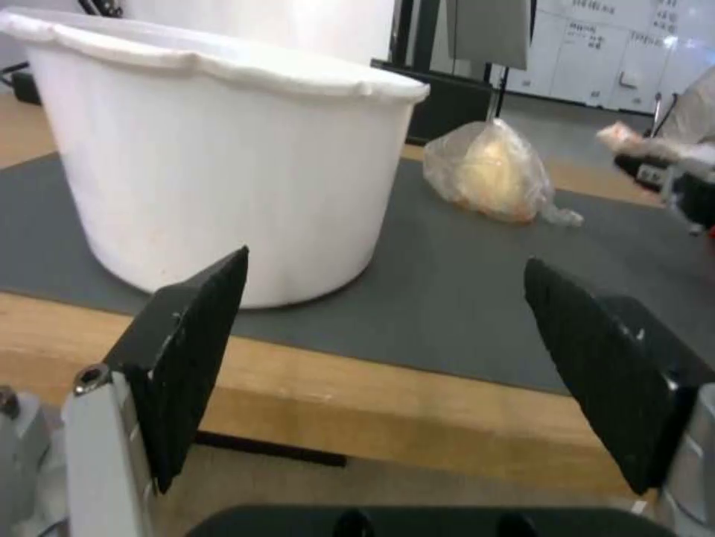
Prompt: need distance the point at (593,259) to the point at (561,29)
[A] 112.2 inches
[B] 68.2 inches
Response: A

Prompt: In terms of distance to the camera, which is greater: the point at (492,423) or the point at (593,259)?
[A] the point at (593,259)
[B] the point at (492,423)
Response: A

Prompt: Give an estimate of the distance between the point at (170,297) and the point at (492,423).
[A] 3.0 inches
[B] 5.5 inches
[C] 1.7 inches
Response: B

